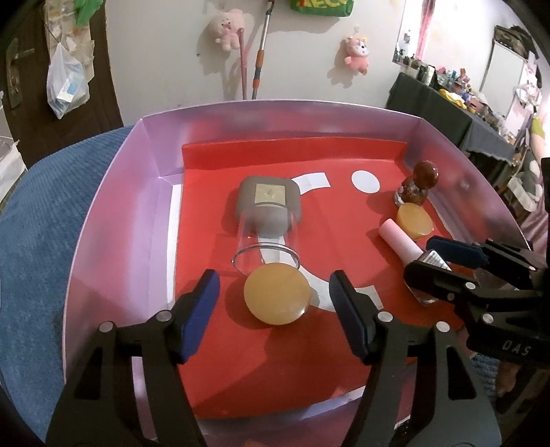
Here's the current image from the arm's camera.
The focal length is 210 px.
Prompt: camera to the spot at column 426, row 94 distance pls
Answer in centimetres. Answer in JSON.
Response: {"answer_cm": 87.0}

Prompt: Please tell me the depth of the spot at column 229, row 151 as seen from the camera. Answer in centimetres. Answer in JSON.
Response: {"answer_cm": 18.4}

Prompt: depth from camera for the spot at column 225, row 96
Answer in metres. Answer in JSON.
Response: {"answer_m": 1.076}

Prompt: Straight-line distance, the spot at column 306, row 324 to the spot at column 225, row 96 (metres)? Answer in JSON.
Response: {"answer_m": 1.279}

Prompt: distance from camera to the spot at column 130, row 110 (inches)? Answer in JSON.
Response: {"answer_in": 37.7}

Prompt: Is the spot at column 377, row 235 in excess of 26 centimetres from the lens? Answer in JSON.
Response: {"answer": false}

